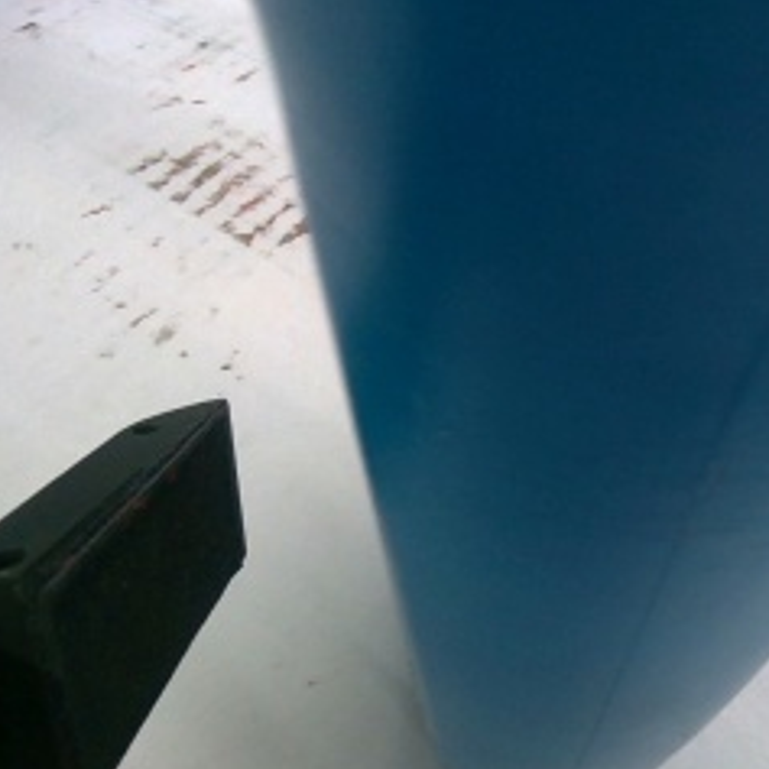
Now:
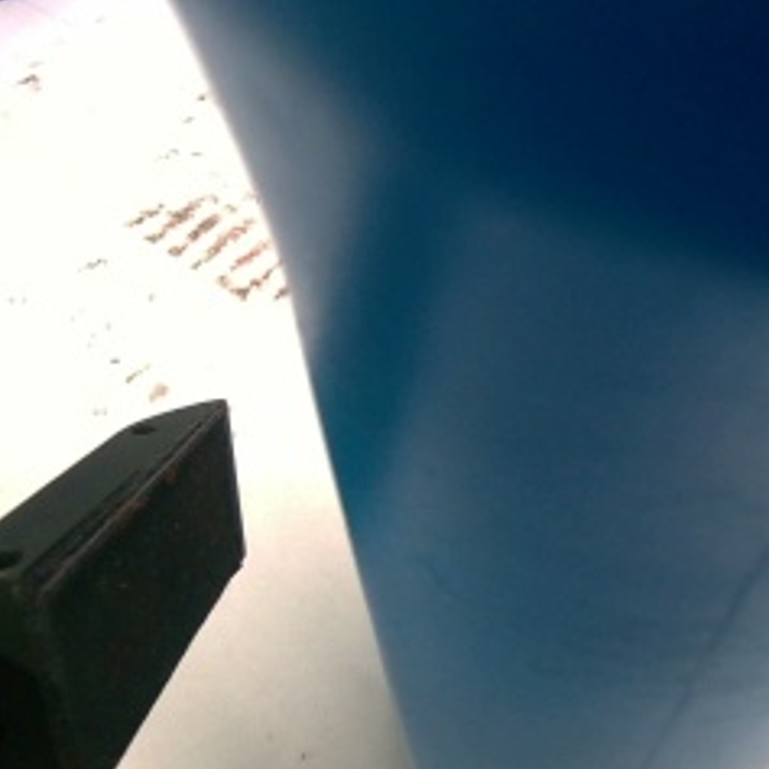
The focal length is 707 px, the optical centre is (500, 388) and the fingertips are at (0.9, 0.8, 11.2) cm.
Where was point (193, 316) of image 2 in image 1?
[197, 261]
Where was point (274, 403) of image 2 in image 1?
[278, 341]
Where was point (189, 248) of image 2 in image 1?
[193, 194]
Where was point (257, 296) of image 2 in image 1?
[262, 242]
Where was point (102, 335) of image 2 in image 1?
[107, 280]
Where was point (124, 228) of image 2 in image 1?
[127, 175]
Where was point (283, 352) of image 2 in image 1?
[290, 298]
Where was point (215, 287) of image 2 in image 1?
[219, 232]
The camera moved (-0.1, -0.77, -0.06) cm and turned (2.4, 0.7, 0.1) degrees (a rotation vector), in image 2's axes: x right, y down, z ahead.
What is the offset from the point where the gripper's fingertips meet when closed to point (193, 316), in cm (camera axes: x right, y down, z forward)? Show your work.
In image 1: (197, 261)
Lens distortion: small
Corrected for the turn = (197, 261) rotated by (-2.4, -0.7, -0.1) degrees = (189, 291)
Disparity in y = 291 - 316 = -25 px
Pixels from centre = 291 - 388 = -97 px
Depth = (focal length * move down - pixels from centre * move ahead) / disparity = (707 * (-0.77) - (-97) * (-0.06)) / (-25) = (-544.39 - 5.82) / (-25) = -550.21 / (-25) = 22.0 cm
Right of the camera = (x - centre x) * depth / focal length = (193 - 500) * 22.0 / 707 = -9.6 cm
Down from the camera = (y - centre y) * depth / focal length = (316 - 388) * 22.0 / 707 = -2.2 cm
Offset = (right, down, depth) - fingertips = (-9.6, -2.2, 22.0) - (0.9, 0.8, 11.2) = (-10.5, -3.0, 10.8) cm
Between the fingers? no
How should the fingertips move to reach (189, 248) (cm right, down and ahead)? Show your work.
In image 1: (193, 194)
Lens distortion: small
Corrected for the turn = (193, 194) rotated by (-2.4, -0.7, -0.1) degrees = (186, 225)
Disparity in y = 225 - 248 = -23 px
Pixels from centre = 225 - 388 = -163 px
Depth = (focal length * move down - pixels from centre * move ahead) / disparity = (707 * (-0.77) - (-163) * (-0.06)) / (-23) = (-544.39 - 9.78) / (-23) = -554.17 / (-23) = 24.1 cm
Right of the camera = (x - centre x) * depth / focal length = (189 - 500) * 24.1 / 707 = -10.6 cm
Down from the camera = (y - centre y) * depth / focal length = (248 - 388) * 24.1 / 707 = -4.8 cm
Offset = (right, down, depth) - fingertips = (-10.6, -4.8, 24.1) - (0.9, 0.8, 11.2) = (-11.5, -5.6, 12.9) cm
Between the fingers? no
